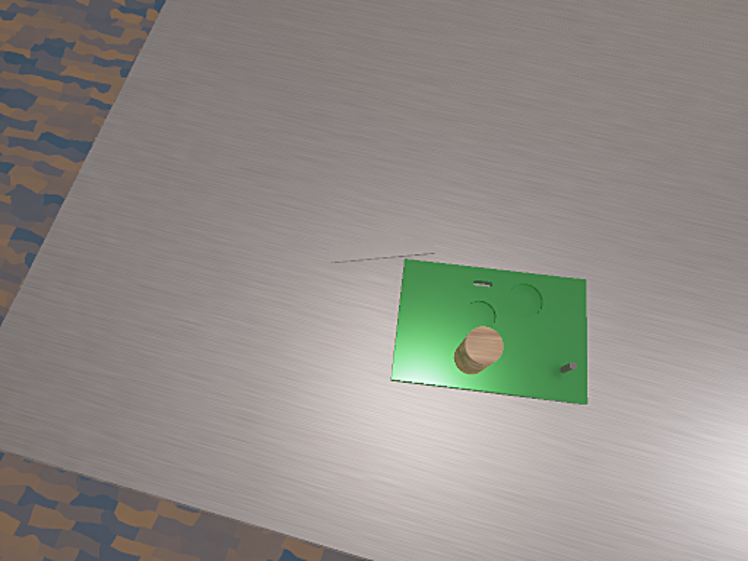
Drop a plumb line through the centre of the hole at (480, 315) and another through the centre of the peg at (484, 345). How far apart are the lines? Around 40 mm.
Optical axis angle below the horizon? Around 72°.
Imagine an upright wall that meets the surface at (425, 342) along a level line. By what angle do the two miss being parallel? Around 90°.
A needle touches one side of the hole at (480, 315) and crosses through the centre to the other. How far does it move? Around 28 mm.
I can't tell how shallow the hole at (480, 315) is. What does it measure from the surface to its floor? Around 5 mm.
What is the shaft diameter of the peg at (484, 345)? Around 29 mm.
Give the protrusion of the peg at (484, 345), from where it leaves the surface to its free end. Around 59 mm.
